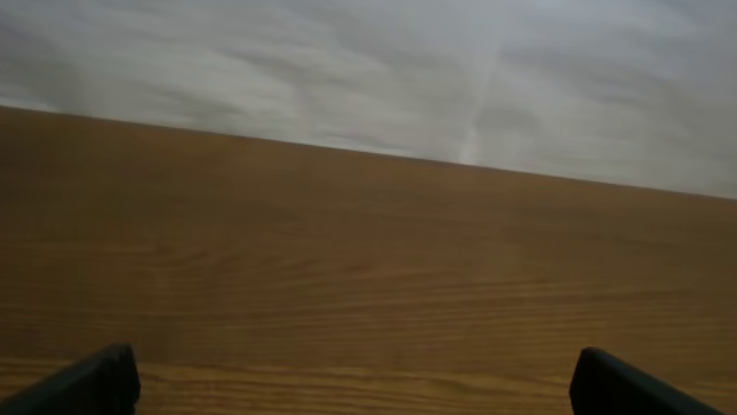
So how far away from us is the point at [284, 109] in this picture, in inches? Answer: 22.5 in.
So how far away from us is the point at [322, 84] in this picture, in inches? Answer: 22.2 in.
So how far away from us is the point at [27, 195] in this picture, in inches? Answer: 15.9 in.
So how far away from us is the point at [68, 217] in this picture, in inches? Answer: 15.4 in.
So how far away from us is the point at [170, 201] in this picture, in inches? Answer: 17.5 in.
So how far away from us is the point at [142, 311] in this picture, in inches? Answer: 12.6 in.
